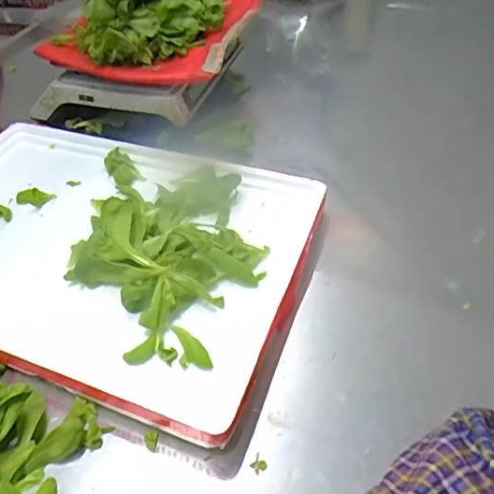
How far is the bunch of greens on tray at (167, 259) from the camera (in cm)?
65.9
